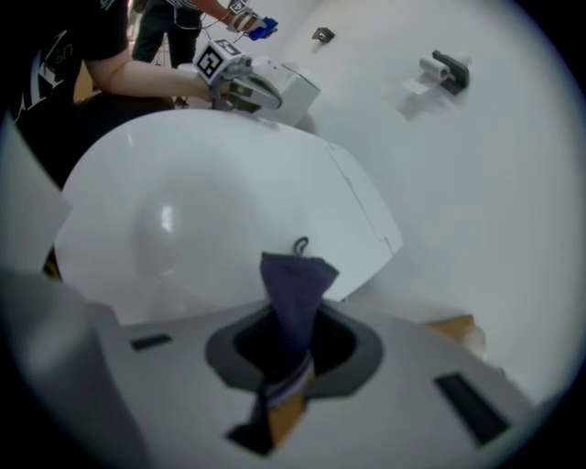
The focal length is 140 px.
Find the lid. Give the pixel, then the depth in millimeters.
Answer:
(201,212), 122 millimeters

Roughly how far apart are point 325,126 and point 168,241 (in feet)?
3.212

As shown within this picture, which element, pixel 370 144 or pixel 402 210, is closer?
pixel 402 210

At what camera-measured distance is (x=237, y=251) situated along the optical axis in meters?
0.127

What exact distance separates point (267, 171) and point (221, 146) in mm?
80

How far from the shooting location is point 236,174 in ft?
0.535

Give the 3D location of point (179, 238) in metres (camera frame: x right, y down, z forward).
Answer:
(-0.103, 0.005, 0.102)

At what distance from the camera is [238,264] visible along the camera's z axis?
12.3cm

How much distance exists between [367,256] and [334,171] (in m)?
0.210

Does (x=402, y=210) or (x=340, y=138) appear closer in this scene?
(x=402, y=210)

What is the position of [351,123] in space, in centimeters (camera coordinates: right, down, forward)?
(29.8, -58.6, 59.7)

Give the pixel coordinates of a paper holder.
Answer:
(448, 70)

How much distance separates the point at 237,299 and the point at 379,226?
344 millimetres

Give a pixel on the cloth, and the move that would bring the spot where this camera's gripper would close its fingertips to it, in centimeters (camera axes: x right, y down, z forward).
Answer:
(296, 294), offset (0.8, -1.2, -2.0)

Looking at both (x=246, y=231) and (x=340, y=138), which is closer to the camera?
(x=246, y=231)

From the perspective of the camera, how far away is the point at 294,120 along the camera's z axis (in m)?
0.660

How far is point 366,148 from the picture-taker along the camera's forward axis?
1.834 feet

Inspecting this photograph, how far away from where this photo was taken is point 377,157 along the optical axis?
52.4cm

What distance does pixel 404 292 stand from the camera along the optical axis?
464 mm

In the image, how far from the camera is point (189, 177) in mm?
127
